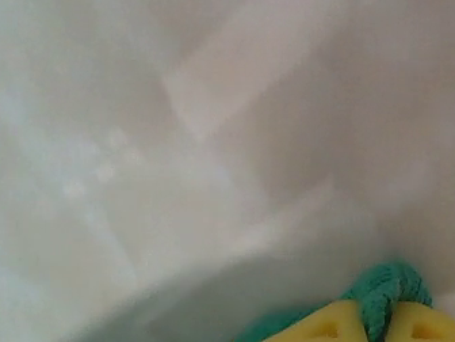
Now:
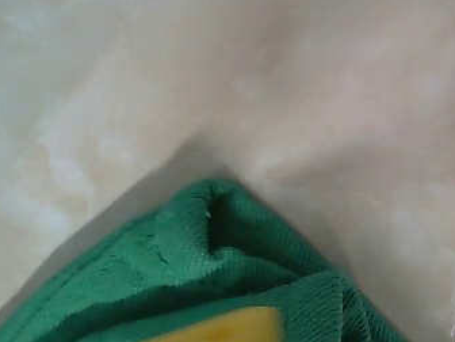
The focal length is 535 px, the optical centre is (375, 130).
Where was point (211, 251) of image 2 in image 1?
moved
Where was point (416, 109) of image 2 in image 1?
out of view
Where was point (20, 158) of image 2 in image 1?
out of view
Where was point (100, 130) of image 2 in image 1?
out of view
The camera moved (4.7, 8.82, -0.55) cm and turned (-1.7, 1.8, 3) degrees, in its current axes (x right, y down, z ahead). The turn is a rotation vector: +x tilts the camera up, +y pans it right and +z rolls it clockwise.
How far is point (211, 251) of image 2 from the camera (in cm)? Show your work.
In image 1: it moved, so can't triangulate
Estimated depth: about 12.1 cm
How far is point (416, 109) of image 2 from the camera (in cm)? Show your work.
In image 1: out of view, so can't triangulate
Estimated depth: about 11.8 cm
